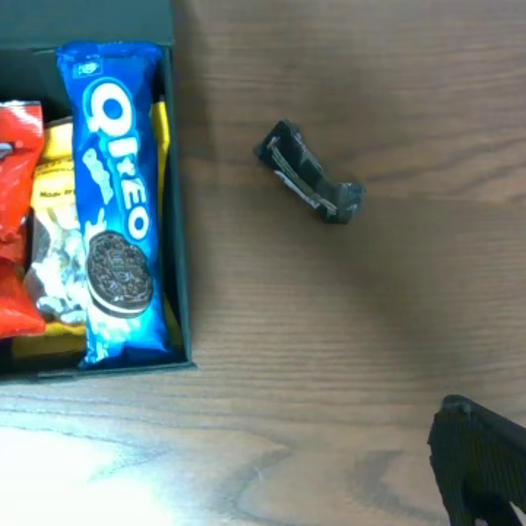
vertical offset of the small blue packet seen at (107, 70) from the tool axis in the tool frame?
Up: 0.059 m.

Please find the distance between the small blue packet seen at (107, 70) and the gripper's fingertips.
About 0.213 m.

